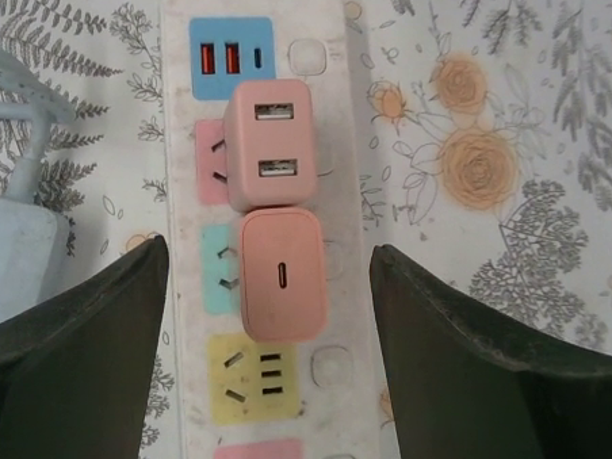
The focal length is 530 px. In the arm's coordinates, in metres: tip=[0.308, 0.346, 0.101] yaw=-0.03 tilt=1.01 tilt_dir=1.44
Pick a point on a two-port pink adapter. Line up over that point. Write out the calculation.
Two-port pink adapter: pixel (271, 149)
Spot straight below the gripper: (260, 254)
Gap right in the picture ~ 0.003 m
Gap up in the picture ~ 0.033 m
Picture right, in the arm's axes = (cos(yaw), sin(yaw)) = (cos(-0.03), sin(-0.03)) = (1.000, -0.030)
Picture up, in the arm's axes = (-sin(yaw), cos(yaw)) = (0.030, 1.000)
Move = gap right * picture right + gap up * picture up = 0.003 * (1.000, -0.030) + 0.033 * (0.030, 1.000) = (0.004, 0.033) m
Goal = tip + move = (0.308, 0.346) + (0.004, 0.033) = (0.312, 0.379) m
Distance to move = sqrt(0.004**2 + 0.033**2) = 0.033 m
Already lined up (within 0.02 m)? 0.033 >= 0.02, so no
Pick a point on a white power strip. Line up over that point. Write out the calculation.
White power strip: pixel (336, 134)
Spot straight below the gripper: (260, 254)
Gap right in the picture ~ 0.037 m
Gap up in the picture ~ 0.049 m
Picture right, in the arm's axes = (cos(yaw), sin(yaw)) = (cos(-0.03), sin(-0.03)) = (1.000, -0.030)
Picture up, in the arm's axes = (-sin(yaw), cos(yaw)) = (0.030, 1.000)
Move = gap right * picture right + gap up * picture up = 0.037 * (1.000, -0.030) + 0.049 * (0.030, 1.000) = (0.038, 0.048) m
Goal = tip + move = (0.308, 0.346) + (0.038, 0.048) = (0.346, 0.394) m
Distance to move = sqrt(0.038**2 + 0.048**2) = 0.061 m
Already lined up (within 0.02 m)? 0.061 >= 0.02, so no
